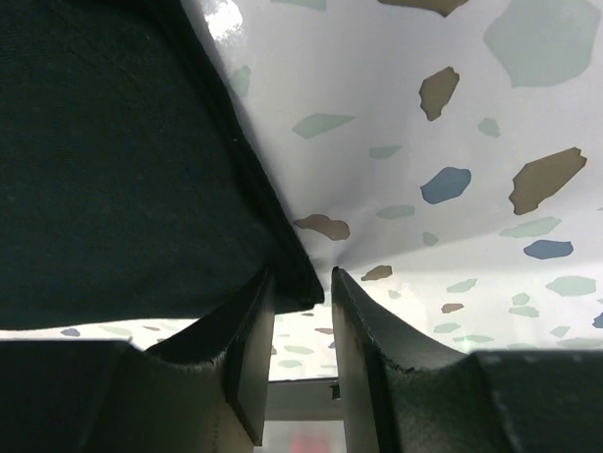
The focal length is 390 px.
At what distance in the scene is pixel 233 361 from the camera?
6.9 cm

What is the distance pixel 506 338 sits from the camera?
0.19 m

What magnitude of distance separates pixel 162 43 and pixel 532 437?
8.9cm

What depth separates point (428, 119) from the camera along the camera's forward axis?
93mm

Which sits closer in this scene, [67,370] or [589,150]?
[67,370]

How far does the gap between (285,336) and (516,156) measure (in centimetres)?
15.9

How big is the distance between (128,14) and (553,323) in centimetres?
20.2

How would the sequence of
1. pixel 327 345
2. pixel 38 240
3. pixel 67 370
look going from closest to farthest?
pixel 67 370 → pixel 38 240 → pixel 327 345

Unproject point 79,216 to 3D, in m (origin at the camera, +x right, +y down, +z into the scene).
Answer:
(-0.076, -0.003, 0.132)

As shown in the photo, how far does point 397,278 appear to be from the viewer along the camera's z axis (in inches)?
6.11

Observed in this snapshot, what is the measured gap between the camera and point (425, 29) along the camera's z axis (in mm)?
76

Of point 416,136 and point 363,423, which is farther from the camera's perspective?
point 416,136

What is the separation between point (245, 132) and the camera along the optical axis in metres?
0.10

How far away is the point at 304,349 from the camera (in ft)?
0.77

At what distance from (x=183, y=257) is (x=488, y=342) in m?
0.16

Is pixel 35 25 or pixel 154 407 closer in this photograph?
pixel 154 407

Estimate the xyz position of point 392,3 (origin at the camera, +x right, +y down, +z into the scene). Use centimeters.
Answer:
(1.7, -4.2, 7.3)

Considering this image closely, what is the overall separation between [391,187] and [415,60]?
0.129ft

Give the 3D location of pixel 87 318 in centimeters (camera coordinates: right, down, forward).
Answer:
(-11.0, 4.8, 19.9)

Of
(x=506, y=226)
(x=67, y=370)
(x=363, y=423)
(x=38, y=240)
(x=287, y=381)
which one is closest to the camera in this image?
(x=67, y=370)

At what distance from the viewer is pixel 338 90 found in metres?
0.09

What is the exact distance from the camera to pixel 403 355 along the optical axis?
0.227 ft

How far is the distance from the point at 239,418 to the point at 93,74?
81 mm
